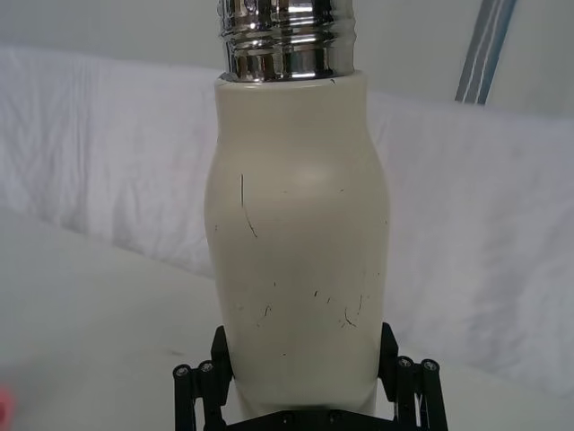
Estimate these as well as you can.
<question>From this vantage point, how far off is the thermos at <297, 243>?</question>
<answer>That's 10.6 cm.</answer>
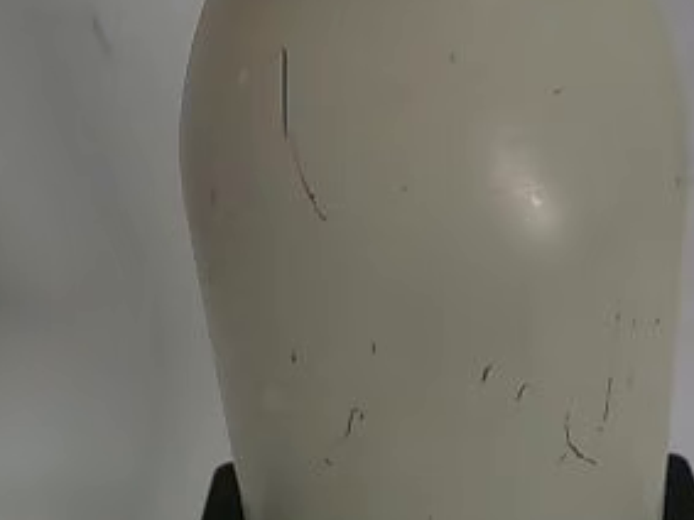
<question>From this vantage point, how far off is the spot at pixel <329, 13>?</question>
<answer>That's 10.1 cm.</answer>
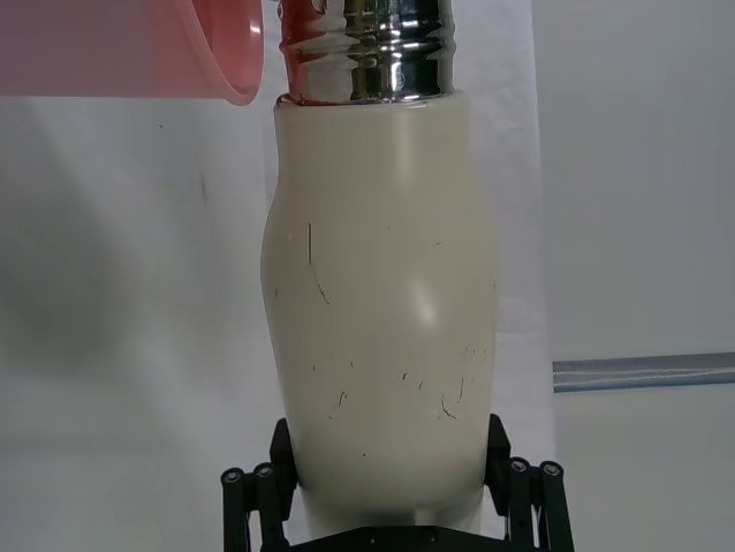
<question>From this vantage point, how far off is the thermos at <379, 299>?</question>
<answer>That's 10.7 cm.</answer>
